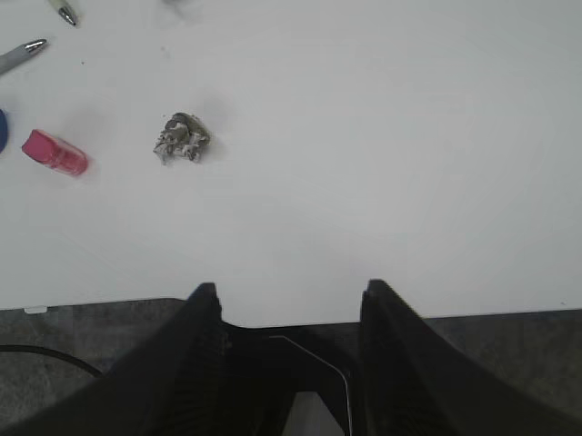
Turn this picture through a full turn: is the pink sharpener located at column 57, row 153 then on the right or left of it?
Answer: left
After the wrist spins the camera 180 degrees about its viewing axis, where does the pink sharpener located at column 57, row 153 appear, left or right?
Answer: right
